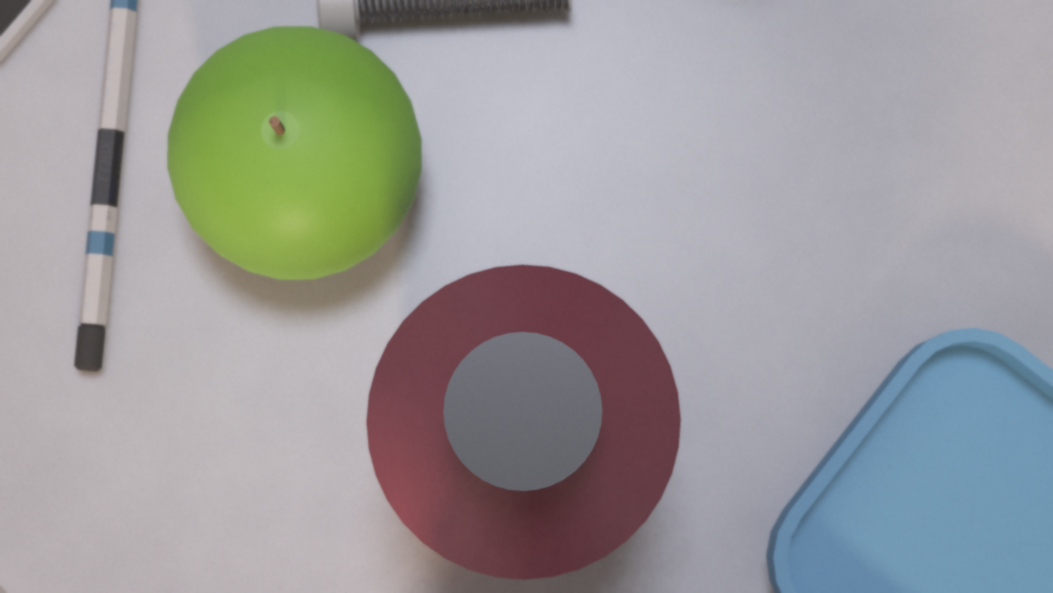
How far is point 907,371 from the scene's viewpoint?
1.571 ft

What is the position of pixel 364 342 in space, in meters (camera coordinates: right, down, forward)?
(-0.043, 0.012, 0.495)

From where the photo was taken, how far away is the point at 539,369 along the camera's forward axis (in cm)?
35.6

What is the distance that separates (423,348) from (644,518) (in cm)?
5.9

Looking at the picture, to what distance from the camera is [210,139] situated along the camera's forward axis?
1.462 ft

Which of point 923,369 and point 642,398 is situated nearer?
point 642,398

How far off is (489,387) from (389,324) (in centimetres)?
14.3

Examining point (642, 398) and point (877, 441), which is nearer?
point (642, 398)

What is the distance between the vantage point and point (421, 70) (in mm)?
503

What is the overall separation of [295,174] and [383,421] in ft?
0.26

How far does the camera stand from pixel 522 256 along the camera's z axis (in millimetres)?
497

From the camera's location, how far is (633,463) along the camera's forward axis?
38.4cm

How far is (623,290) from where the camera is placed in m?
0.50

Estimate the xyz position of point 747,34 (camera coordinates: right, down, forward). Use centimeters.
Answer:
(5.9, -7.0, 50.4)

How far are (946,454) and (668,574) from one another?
0.258 ft

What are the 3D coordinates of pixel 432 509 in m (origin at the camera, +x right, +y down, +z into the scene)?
(-0.019, 0.044, 0.386)

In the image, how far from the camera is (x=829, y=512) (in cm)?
48.7

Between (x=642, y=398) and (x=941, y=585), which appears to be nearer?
(x=642, y=398)

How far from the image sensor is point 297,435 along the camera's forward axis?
492 millimetres

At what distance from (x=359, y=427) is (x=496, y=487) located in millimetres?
127
